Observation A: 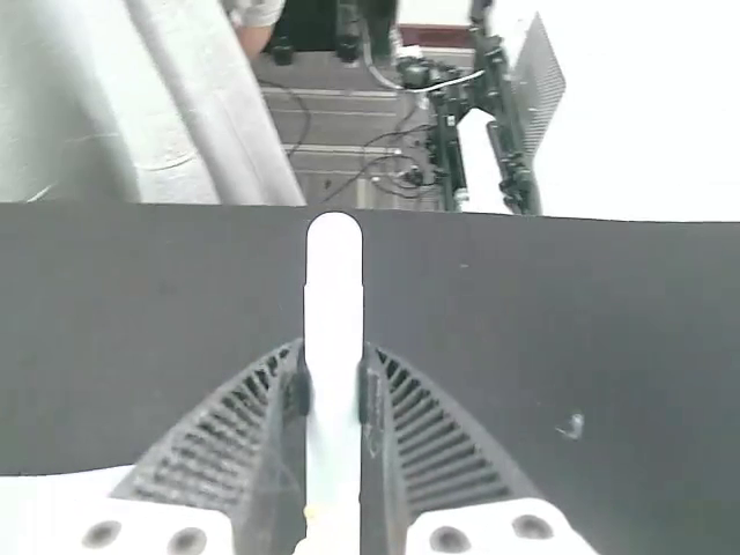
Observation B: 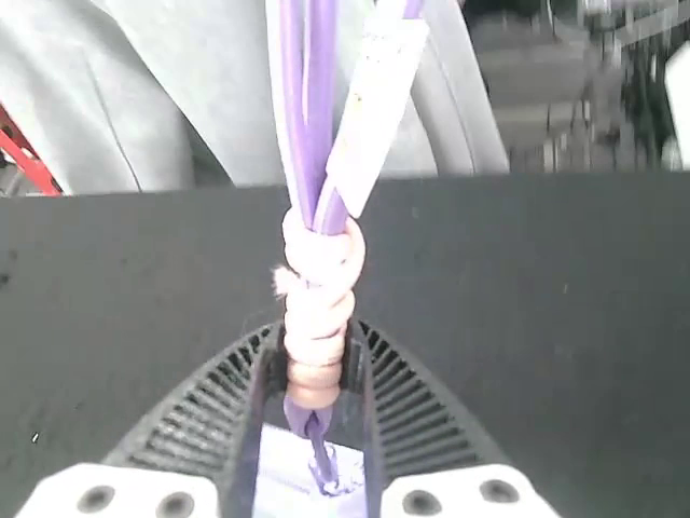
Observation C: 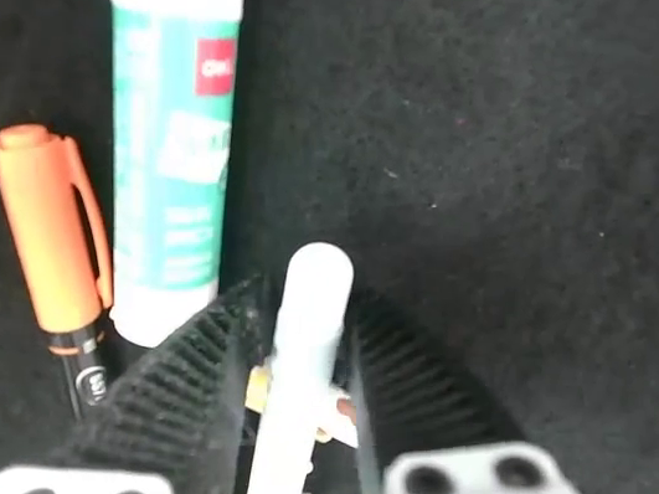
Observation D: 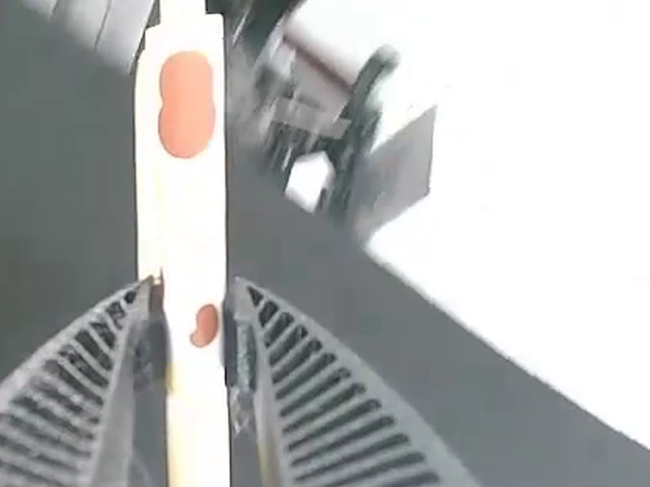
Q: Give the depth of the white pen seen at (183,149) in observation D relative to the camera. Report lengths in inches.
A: It's about 4.8 inches away.
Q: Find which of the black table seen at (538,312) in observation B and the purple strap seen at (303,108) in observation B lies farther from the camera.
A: I'd go with the black table.
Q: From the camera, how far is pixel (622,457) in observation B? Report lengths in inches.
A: Maybe 11.2 inches.
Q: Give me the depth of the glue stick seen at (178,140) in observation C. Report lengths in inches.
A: Estimated at 3.7 inches.
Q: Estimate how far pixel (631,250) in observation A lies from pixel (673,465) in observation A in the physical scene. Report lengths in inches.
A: I get 6.2 inches.
